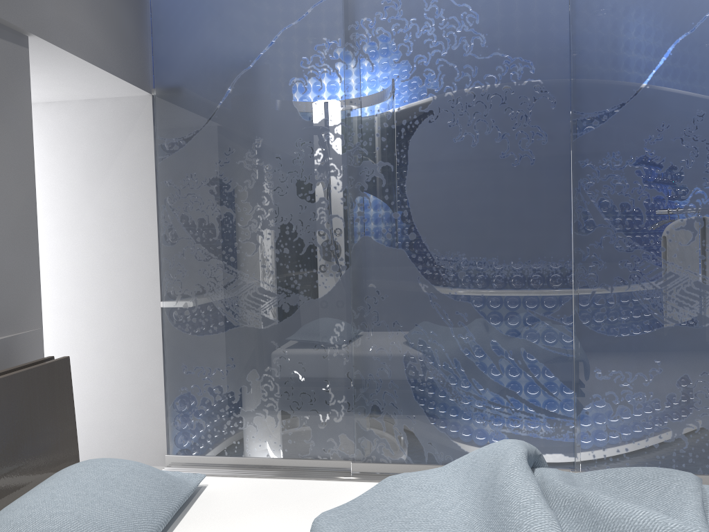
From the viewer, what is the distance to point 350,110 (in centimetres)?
304

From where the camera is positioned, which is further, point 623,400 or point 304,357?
point 304,357

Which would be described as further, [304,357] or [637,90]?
[304,357]

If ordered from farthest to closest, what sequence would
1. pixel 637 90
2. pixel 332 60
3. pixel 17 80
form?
pixel 332 60 → pixel 637 90 → pixel 17 80

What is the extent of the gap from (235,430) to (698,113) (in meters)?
2.72

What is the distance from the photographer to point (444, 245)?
9.84 feet

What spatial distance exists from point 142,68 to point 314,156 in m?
1.00

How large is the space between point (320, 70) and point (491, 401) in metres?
1.85

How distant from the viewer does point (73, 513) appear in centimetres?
147

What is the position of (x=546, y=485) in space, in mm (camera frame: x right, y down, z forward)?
(536, 613, 1712)

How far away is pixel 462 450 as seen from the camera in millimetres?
3034

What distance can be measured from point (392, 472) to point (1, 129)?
2.28m

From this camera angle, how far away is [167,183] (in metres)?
3.24

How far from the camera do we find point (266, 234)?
3164mm

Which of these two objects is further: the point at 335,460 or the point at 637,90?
the point at 335,460

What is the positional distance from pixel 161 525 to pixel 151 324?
184 centimetres

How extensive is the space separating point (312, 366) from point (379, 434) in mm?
479

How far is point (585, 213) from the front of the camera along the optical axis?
2866 mm

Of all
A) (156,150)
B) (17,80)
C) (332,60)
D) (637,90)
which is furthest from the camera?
(156,150)

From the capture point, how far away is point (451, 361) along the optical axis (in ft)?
9.91

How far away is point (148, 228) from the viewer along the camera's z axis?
10.8ft

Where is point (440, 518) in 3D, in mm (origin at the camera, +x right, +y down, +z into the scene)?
(228, 674, 1640)

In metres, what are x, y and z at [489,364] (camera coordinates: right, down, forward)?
(0.66, 0.48, 2.99)
